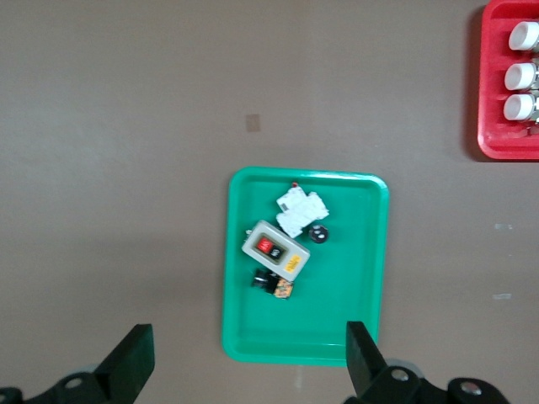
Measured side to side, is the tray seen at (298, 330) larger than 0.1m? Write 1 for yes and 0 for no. 1
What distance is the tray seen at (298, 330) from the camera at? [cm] 57.7cm
